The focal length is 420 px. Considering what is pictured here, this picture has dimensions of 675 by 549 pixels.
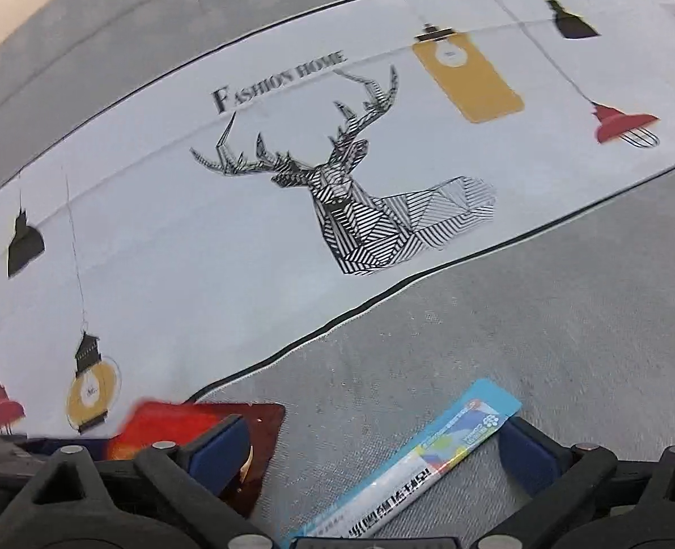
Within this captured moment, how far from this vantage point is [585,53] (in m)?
0.340

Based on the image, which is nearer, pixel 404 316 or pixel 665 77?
pixel 404 316

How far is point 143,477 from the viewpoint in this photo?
76 mm

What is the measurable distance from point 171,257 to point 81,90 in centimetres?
26.3

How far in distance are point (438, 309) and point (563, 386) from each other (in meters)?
0.086

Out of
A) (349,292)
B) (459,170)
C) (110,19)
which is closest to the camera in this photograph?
(349,292)

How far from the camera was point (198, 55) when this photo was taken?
0.376 meters

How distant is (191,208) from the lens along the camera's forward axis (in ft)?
1.068

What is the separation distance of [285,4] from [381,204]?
265mm

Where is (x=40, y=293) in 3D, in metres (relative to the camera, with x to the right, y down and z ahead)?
(-0.277, 0.008, 0.322)

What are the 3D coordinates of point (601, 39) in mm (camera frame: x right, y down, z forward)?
(276, -271, 345)

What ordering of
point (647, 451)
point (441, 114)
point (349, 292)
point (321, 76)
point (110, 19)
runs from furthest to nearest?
point (110, 19), point (321, 76), point (441, 114), point (349, 292), point (647, 451)

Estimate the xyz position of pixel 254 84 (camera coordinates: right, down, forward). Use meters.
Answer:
(-0.079, -0.177, 0.361)

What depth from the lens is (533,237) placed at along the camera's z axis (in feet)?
0.790

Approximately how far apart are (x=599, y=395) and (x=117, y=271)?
1.109 ft

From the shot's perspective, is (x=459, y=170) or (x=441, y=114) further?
(x=441, y=114)

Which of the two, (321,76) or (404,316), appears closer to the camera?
(404,316)

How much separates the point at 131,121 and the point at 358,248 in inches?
10.62

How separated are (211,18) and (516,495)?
1.578 feet

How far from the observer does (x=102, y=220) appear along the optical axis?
336 mm

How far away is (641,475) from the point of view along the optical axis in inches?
2.67

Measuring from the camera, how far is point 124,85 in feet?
1.231

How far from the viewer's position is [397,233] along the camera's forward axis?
28.2cm
